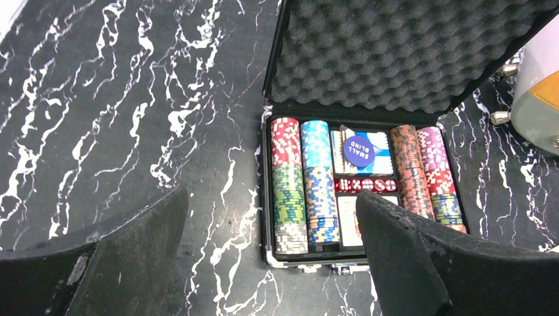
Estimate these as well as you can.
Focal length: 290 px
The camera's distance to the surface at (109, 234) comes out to 0.08 m.
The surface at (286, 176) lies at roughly 0.36 m from the camera.
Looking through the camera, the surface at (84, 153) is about 0.37 m away.
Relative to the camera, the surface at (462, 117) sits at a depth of 0.52 m.
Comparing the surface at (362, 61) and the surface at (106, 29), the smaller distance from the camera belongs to the surface at (362, 61).
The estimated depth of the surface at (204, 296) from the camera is 0.34 m.
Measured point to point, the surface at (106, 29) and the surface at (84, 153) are 0.20 m apart.
